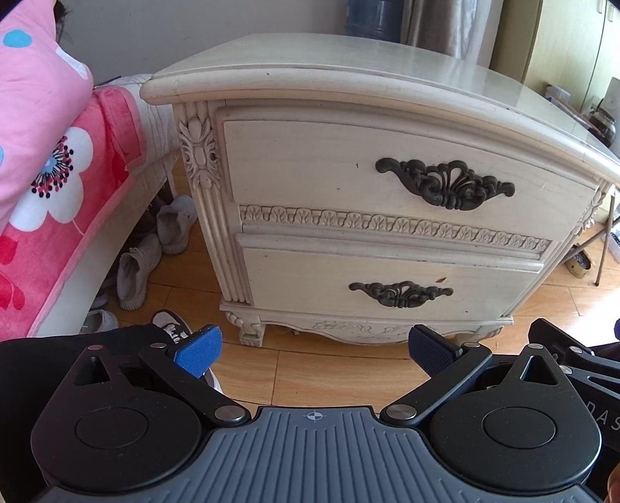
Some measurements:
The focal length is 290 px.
> Which is the more distant of point (280, 69) and point (284, 349)?
point (284, 349)
> Which is the more distant of point (338, 142) and point (373, 317)?
point (373, 317)
> Which is the more distant of point (432, 343) and point (228, 219)?
point (228, 219)
> Work out how far point (204, 407) is from the camera's viewpoint.
6.3 cm
> Let me check the distance from point (432, 343) to point (280, 69).
22.8 cm
